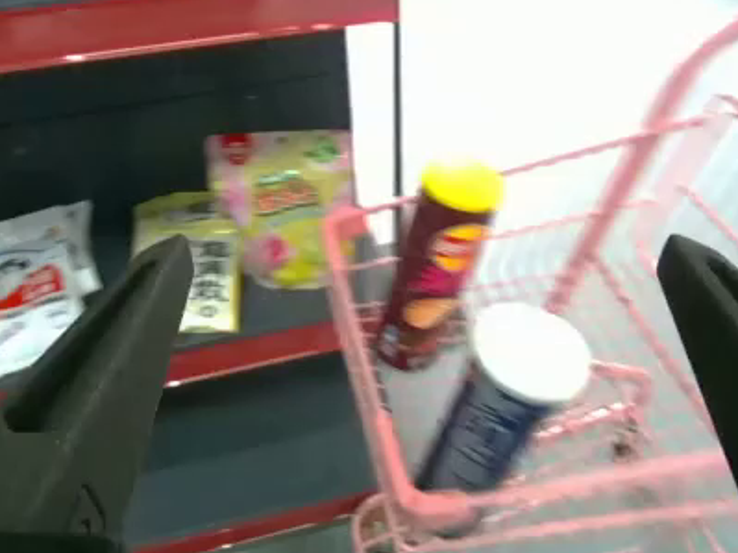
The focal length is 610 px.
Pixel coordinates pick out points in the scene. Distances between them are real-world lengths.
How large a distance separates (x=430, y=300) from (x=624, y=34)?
2.466m

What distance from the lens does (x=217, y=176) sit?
71.5 centimetres

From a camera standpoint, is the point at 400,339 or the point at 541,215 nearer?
the point at 400,339

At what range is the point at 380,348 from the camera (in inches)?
22.90

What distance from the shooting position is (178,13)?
450 mm

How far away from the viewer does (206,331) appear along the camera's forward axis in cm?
74.6

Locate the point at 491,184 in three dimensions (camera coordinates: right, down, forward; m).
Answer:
(0.092, -0.070, 0.459)

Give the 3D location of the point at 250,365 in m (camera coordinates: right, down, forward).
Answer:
(-0.149, 0.112, 0.756)

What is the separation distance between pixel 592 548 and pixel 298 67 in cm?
92.8

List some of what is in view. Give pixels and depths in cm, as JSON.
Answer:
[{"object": "blue can", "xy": [507, 417], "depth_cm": 32.3}, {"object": "red can", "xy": [431, 278], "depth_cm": 49.3}]

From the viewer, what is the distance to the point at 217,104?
33.13 inches

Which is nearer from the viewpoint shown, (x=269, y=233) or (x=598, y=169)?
(x=269, y=233)

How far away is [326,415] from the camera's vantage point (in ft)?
3.548

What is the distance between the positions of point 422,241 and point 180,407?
2.570 feet

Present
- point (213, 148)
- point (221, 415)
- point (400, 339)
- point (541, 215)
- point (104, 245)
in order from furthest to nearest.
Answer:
1. point (541, 215)
2. point (221, 415)
3. point (104, 245)
4. point (213, 148)
5. point (400, 339)

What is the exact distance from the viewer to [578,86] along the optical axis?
2.240 m

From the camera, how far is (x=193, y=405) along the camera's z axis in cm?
110.6

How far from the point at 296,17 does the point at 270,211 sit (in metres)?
0.298
